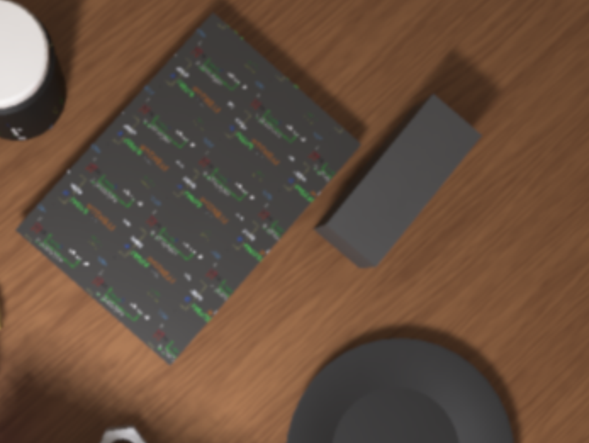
Depth of the book at [189, 189] from the viewer?
A: 69cm
B: 117cm
C: 197cm
Answer: A
What's the camera's distance to the block at [398, 182]?
A: 47cm
B: 69cm
Answer: B
Does point [532, 63] or point [104, 297] sit farther from the camera?
A: point [532, 63]
B: point [104, 297]
Answer: A
Point [43, 89] or point [311, 179]: which one is farther away from the camera?
A: point [43, 89]
B: point [311, 179]
Answer: B
does the camera sit more than 100cm from point [467, 396]
A: Yes
B: No
Answer: B
Next, the distance between the block at [398, 182] and point [43, 89].
A: 58cm
B: 29cm
C: 81cm
D: 41cm
Answer: B
the depth at point [197, 296]?
A: 69cm
B: 154cm
C: 46cm
D: 103cm
Answer: A
In this picture, how far from the camera is point [175, 165]?
A: 69cm
B: 146cm
Answer: A
